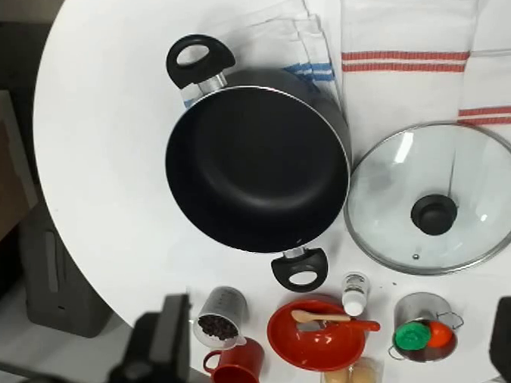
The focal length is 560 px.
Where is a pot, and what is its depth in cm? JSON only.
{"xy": [259, 151], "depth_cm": 81.8}
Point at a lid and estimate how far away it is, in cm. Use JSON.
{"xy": [437, 206], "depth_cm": 74.4}
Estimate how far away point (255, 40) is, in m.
0.721
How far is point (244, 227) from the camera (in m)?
0.840
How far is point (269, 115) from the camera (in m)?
0.780
